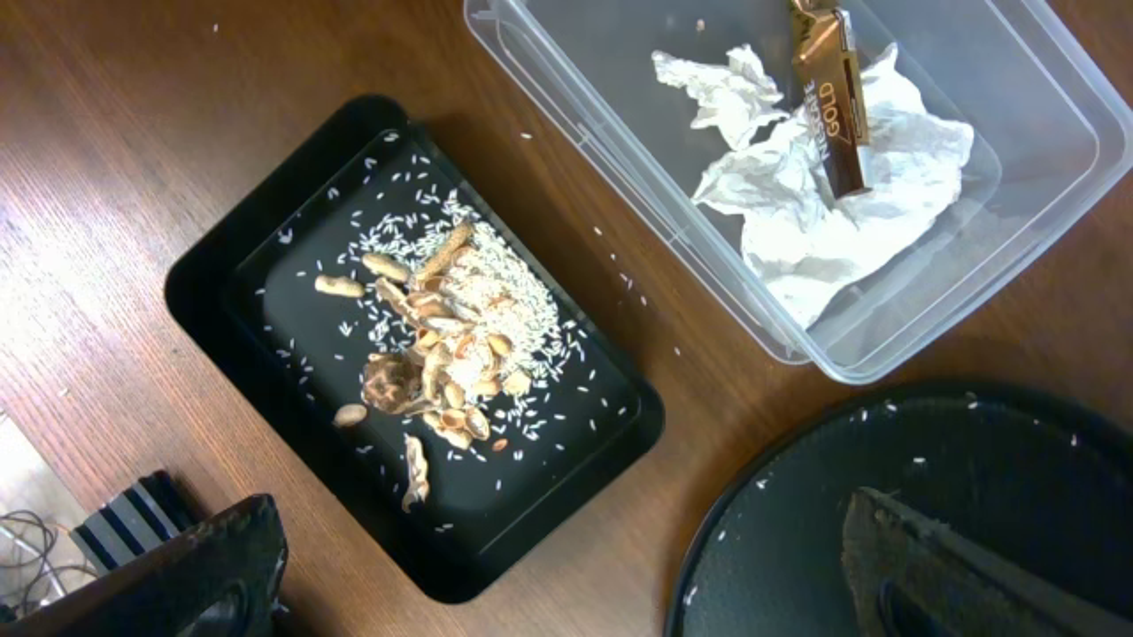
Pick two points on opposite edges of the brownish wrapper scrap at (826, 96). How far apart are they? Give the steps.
Physical size ~ 2.9 cm
Opposite edges: (807, 100), (860, 90)
Size in the image = sqrt((860 - 807)**2 + (100 - 90)**2) = 54 px
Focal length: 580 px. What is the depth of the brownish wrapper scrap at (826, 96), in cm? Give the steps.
Depth = focal length * physical size / size in the image = 580 * 2.9 / 54 = 31.1 cm
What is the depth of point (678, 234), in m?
0.37
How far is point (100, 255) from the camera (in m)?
0.38
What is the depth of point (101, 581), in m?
0.07
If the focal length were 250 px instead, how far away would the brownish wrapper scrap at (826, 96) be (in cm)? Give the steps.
Depth = focal length * physical size / size in the image = 250 * 2.9 / 54 = 13.4 cm
